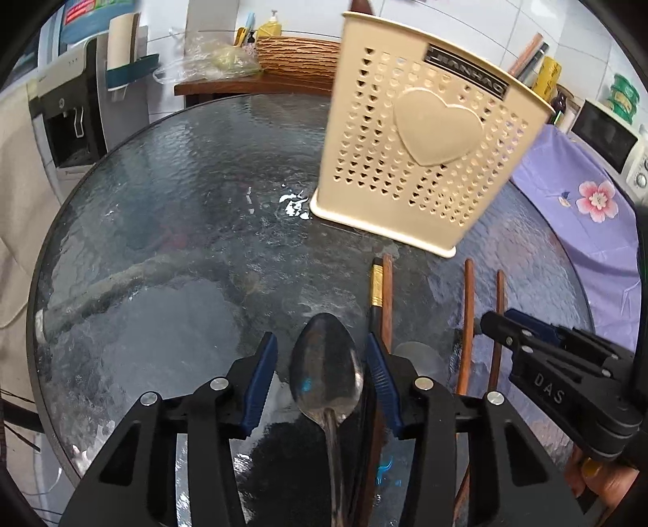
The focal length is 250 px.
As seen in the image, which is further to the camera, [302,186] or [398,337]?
[302,186]

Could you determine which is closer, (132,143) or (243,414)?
(243,414)

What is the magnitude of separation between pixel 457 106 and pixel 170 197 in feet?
0.767

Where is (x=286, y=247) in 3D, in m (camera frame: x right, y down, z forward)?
(-0.027, -0.018, 0.176)

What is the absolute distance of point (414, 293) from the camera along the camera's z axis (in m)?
0.171

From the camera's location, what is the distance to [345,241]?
0.189 metres

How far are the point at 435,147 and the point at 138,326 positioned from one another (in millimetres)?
214

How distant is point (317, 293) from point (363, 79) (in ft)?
0.441

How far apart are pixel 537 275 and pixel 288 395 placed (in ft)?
1.022

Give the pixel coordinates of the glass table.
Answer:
(182,211)

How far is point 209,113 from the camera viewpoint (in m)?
0.328

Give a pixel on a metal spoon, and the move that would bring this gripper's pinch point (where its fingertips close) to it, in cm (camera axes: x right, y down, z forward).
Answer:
[326,373], offset (0.2, 0.9, -2.8)

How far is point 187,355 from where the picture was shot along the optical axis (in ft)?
0.383

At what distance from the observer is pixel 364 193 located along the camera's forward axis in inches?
6.89

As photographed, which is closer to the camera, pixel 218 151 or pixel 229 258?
pixel 229 258

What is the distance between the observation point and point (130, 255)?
0.145 metres

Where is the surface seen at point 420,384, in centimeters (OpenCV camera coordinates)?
(3.2, 3.8, 7.3)

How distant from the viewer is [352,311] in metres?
0.154

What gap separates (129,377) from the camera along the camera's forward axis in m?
0.099
